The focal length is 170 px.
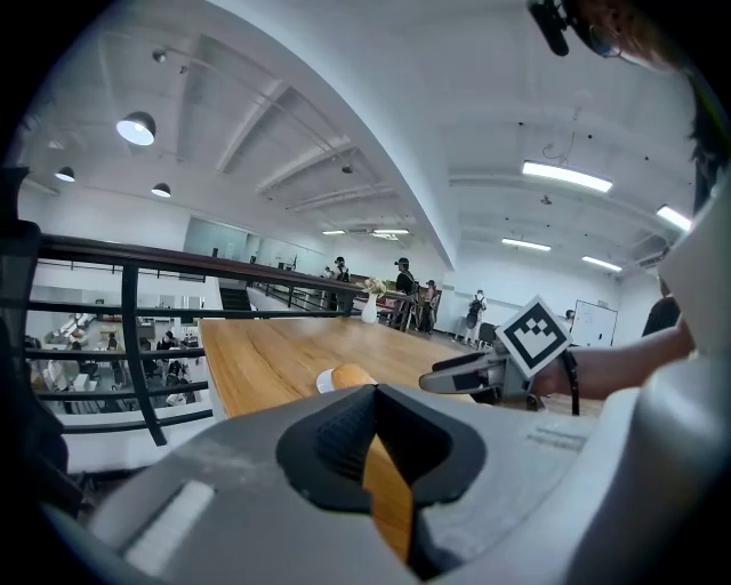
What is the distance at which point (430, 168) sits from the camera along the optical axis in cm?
206.2

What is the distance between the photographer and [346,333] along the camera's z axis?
31.99 inches

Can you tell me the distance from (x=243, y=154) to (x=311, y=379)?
5.439 metres

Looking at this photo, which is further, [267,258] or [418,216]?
[267,258]

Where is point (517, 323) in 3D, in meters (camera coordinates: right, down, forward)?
(0.159, 0.030, 0.150)

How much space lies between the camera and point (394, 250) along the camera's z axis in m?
5.392

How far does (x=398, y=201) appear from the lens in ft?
13.229

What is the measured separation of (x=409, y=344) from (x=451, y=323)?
4761mm

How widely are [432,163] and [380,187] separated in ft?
5.299

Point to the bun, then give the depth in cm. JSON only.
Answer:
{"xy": [352, 374], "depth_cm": 34.4}

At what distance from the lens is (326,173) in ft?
11.766

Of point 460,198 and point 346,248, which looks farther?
point 346,248

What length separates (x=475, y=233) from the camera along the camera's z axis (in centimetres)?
438.5

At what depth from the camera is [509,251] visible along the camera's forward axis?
4.195 meters

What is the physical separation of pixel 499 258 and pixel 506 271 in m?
0.423

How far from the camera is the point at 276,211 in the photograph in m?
5.329

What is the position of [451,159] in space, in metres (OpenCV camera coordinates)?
(1.424, -2.357, 2.364)

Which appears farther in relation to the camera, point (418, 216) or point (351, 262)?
point (351, 262)
